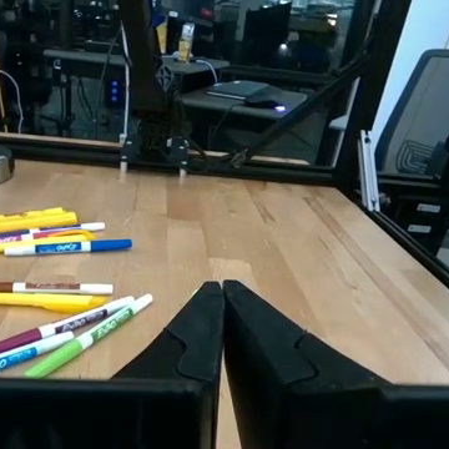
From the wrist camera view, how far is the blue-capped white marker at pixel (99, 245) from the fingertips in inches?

Close to 14 inches.

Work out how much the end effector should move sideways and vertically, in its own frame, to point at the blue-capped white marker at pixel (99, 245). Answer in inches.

It's 4 inches left and 5 inches down in the gripper's frame.

